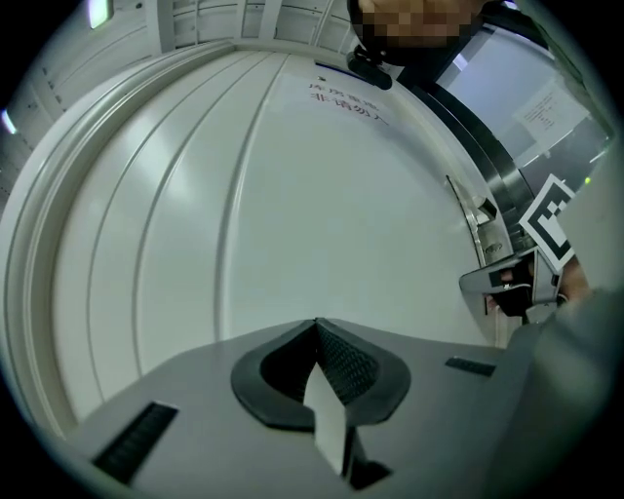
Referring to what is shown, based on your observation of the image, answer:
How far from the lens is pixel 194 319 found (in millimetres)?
82

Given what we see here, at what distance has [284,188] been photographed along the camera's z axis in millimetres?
131

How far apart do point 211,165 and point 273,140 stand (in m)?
0.08

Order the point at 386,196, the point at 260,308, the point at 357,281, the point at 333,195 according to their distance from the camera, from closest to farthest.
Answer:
the point at 260,308 → the point at 357,281 → the point at 333,195 → the point at 386,196

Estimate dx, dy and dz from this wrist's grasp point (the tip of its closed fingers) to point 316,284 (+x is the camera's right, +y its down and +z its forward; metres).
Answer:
(-0.005, -0.024, 0.003)

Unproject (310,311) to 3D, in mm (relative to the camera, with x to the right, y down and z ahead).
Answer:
(-1, 49, 105)

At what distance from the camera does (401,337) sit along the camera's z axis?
12.6cm

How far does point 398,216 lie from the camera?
0.16 meters

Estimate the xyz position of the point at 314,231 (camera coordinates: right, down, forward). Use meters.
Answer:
(0.002, -0.014, 0.126)

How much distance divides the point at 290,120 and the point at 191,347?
274mm

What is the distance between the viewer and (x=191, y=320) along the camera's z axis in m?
0.08

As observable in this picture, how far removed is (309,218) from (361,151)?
5.69 inches

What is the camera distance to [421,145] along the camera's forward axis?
0.28 metres

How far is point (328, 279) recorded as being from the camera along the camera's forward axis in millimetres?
116

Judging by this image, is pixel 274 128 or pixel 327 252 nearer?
pixel 327 252

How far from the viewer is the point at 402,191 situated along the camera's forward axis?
18.1 centimetres

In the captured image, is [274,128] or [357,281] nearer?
[357,281]

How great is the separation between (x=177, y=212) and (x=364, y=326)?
0.622 ft

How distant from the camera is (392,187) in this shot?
0.580ft

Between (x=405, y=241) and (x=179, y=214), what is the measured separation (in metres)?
0.23

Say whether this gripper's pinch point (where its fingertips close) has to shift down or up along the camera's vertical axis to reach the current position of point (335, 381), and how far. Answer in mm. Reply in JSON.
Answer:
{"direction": "down", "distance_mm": 39}

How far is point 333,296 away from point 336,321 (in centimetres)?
2.0

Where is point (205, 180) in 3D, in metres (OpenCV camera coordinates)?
(-0.101, -0.063, 0.114)

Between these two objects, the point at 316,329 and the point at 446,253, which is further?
the point at 446,253

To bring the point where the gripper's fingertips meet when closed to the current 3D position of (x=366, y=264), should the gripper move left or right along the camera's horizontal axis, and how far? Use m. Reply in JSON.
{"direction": "right", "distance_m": 0.041}

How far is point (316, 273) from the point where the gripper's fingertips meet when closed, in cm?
3.3

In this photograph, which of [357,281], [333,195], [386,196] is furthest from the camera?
[386,196]
